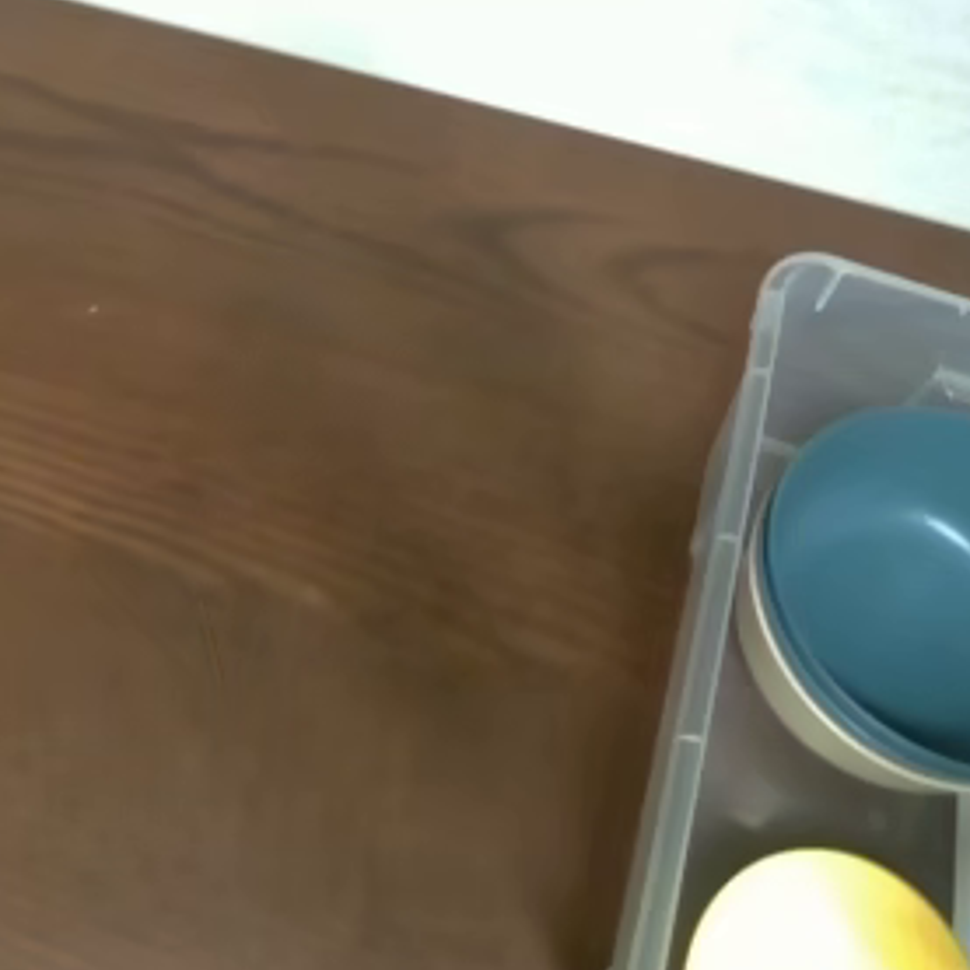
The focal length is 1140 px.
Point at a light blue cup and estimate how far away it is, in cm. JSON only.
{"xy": [954, 607], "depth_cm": 52.7}
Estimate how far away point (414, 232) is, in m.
0.664
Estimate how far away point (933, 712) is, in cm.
50.8
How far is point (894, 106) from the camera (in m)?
0.648
